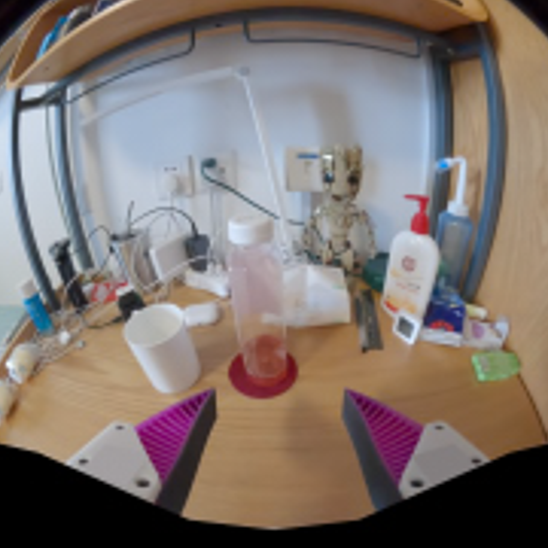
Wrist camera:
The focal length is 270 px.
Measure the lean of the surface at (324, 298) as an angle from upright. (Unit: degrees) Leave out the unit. 20
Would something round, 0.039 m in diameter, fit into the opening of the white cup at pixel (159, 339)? Yes.
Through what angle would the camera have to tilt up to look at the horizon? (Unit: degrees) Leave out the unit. 31
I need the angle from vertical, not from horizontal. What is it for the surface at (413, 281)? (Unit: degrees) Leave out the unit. 0
